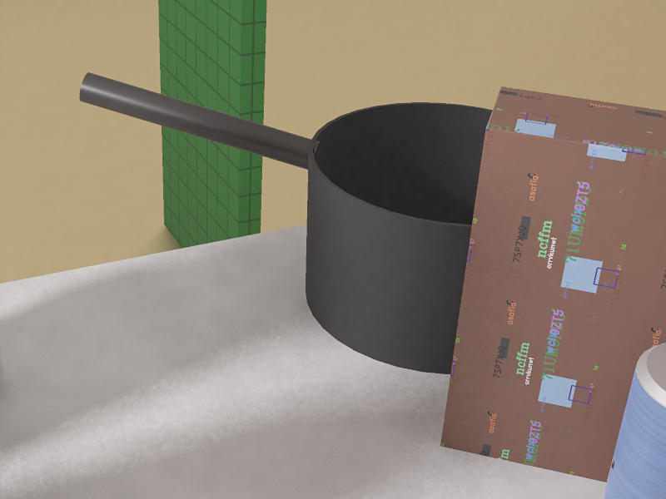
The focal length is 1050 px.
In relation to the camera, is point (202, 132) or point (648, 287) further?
point (202, 132)

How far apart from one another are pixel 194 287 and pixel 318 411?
0.548ft

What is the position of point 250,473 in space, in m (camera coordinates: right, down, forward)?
(-0.048, 0.130, 0.607)

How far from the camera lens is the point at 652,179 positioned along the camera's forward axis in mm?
521

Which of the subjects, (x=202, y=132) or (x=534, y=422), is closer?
(x=534, y=422)

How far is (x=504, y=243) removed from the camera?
55.9cm

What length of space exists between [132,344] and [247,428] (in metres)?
0.117

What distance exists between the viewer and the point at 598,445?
0.606 meters

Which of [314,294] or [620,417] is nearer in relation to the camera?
[620,417]

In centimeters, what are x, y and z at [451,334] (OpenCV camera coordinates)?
(7.8, 5.6, 68.4)

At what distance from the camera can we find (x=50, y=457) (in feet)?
1.997

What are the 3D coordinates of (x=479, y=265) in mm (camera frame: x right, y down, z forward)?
(80, 9, 570)

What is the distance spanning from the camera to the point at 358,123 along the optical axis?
794 mm

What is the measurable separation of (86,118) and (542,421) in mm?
2220

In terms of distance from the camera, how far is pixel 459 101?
2.906 meters

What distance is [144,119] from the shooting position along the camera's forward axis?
29.24 inches

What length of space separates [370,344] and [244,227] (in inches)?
43.97

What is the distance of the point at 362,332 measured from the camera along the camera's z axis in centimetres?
70.7

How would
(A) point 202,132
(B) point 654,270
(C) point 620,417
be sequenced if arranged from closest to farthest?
1. (B) point 654,270
2. (C) point 620,417
3. (A) point 202,132

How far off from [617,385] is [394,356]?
6.58 inches

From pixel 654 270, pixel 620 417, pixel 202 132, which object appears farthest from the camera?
pixel 202 132

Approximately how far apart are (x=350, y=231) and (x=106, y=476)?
0.215m

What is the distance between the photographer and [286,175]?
2.437 m
